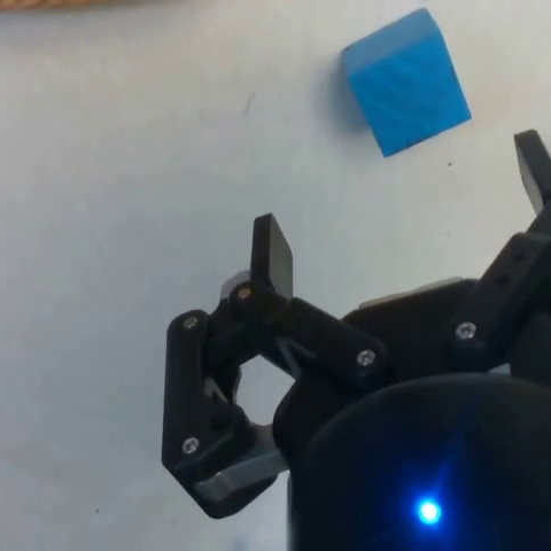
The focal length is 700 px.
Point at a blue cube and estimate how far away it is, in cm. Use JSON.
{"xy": [400, 71], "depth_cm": 34.2}
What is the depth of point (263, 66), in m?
0.389
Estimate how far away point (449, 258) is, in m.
0.464
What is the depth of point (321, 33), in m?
0.380
